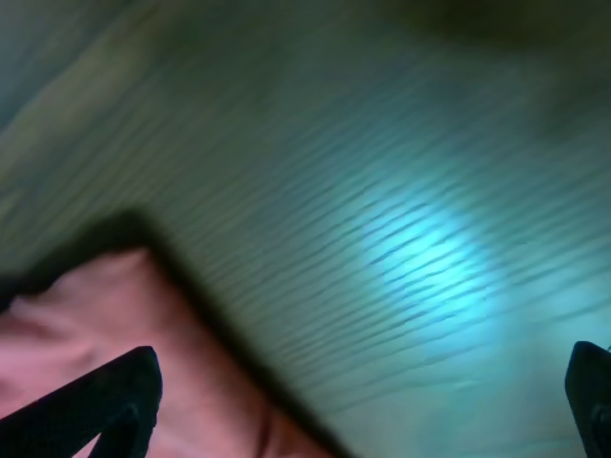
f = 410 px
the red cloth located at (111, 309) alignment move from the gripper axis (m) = 0.112 left, 0.038 down
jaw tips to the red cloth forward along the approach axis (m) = 0.079
